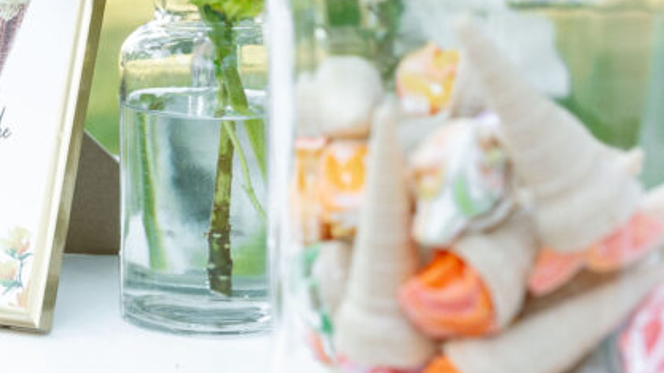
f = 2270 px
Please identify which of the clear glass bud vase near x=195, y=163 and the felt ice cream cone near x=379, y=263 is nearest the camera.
the felt ice cream cone

